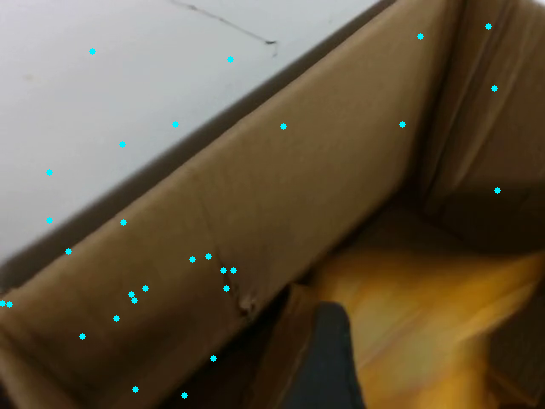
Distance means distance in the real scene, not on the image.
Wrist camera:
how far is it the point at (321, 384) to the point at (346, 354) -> About 0.4 inches
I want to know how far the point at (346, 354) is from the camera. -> About 3.5 inches
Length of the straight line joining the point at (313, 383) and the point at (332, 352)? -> About 0.4 inches
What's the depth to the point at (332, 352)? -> About 3.5 inches
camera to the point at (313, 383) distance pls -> About 3.1 inches
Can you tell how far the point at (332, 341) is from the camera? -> About 3.6 inches
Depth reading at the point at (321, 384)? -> About 3.1 inches
